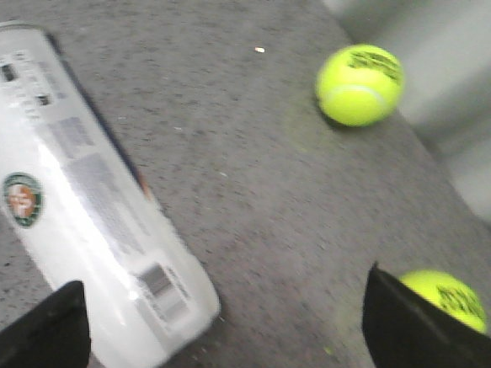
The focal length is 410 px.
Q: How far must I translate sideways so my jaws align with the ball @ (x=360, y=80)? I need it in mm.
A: For the ball @ (x=360, y=80): 106 millimetres to the right.
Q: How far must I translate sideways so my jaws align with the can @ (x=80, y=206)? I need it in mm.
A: For the can @ (x=80, y=206): 75 millimetres to the left.
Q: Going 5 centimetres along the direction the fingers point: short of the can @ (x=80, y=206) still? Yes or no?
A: yes
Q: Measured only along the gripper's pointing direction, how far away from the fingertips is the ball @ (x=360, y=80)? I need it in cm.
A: 23.9 centimetres or so.
